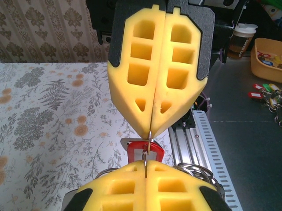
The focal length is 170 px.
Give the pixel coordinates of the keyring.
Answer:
[150,139]

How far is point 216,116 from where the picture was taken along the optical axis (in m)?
0.55

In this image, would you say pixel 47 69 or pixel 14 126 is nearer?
pixel 14 126

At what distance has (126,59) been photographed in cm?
8.4

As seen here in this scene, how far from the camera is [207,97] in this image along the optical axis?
611 mm

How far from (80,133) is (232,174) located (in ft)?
1.38

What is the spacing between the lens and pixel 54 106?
55.7cm

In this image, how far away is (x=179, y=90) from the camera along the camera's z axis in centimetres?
8.3

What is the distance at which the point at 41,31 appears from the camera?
687 mm

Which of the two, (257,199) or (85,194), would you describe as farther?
(257,199)

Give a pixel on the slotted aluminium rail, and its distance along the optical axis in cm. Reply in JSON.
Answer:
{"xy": [207, 144], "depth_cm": 48.0}

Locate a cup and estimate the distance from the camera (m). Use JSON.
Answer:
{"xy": [239, 41], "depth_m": 0.723}

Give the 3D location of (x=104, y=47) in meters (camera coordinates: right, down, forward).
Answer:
(-0.167, -0.256, 0.748)

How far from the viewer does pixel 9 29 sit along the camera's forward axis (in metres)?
0.68

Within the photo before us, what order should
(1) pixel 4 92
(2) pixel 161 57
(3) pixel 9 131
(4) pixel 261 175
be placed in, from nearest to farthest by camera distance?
(2) pixel 161 57, (4) pixel 261 175, (3) pixel 9 131, (1) pixel 4 92

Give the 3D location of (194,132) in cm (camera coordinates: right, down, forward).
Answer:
(15.5, 8.0, 50.5)

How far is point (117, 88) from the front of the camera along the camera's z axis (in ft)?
0.27

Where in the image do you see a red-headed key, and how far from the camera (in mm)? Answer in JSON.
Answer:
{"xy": [133, 151], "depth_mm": 101}

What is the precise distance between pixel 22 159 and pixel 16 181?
0.184 feet

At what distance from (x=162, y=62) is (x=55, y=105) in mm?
560

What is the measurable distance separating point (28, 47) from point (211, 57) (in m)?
0.84
